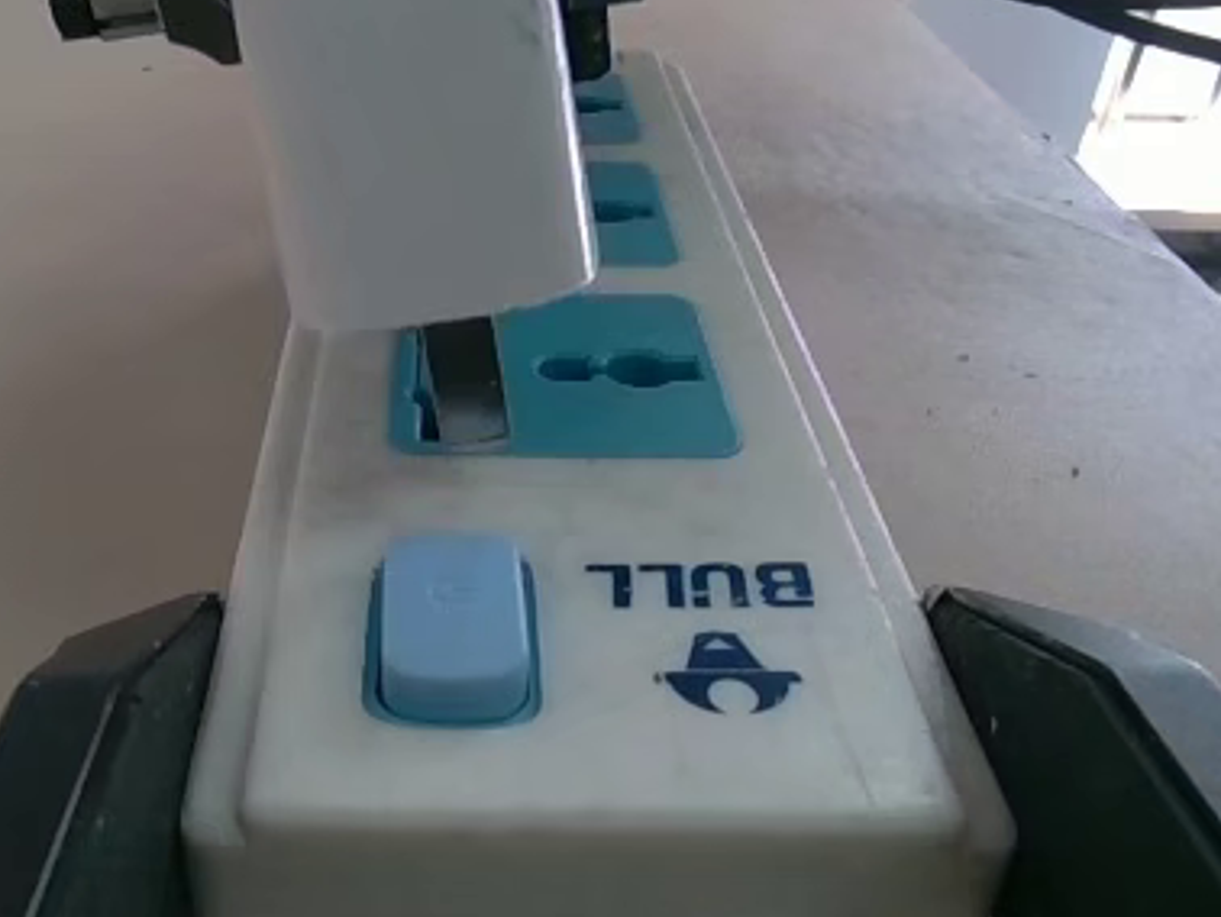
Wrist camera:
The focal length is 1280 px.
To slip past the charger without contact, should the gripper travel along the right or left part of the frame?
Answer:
right
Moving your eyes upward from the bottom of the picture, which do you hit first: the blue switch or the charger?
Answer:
the blue switch
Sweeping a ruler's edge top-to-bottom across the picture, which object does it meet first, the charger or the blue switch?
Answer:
the charger
